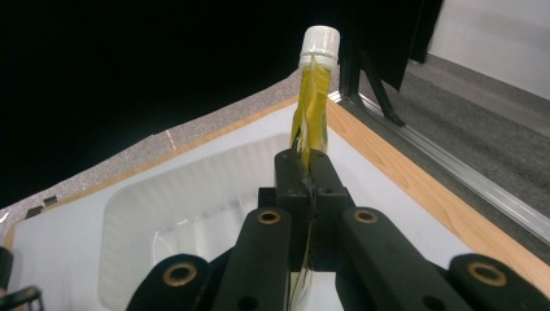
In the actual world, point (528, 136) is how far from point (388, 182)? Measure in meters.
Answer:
1.288 m
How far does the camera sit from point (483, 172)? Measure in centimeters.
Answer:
114.1 cm
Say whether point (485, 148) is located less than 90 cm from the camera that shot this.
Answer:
no
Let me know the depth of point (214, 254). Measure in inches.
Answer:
13.7 in
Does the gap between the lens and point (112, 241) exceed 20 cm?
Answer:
yes
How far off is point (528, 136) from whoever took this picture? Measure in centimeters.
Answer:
123.5 cm
